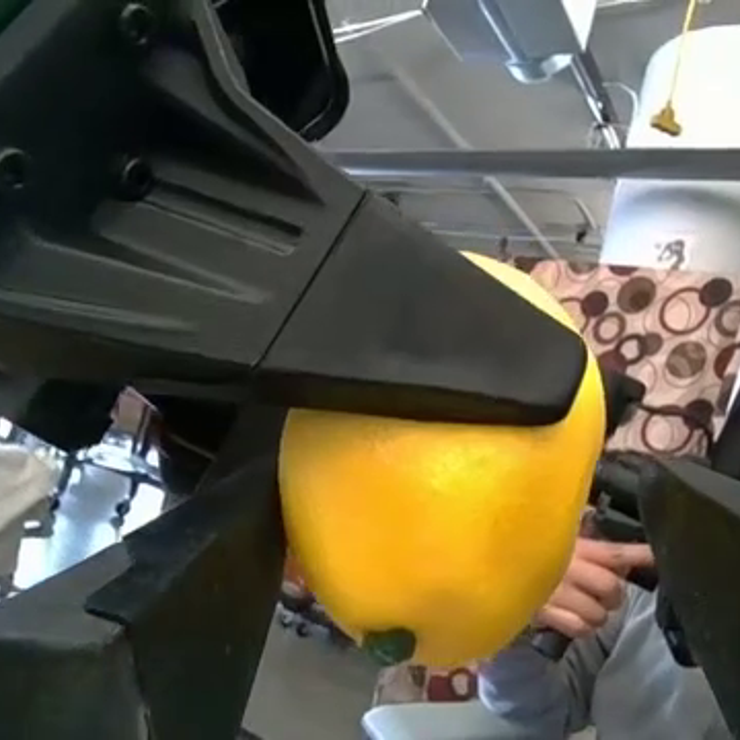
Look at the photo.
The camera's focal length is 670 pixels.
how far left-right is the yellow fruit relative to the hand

0.6 centimeters to the left.

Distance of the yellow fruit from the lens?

8.1 centimeters.

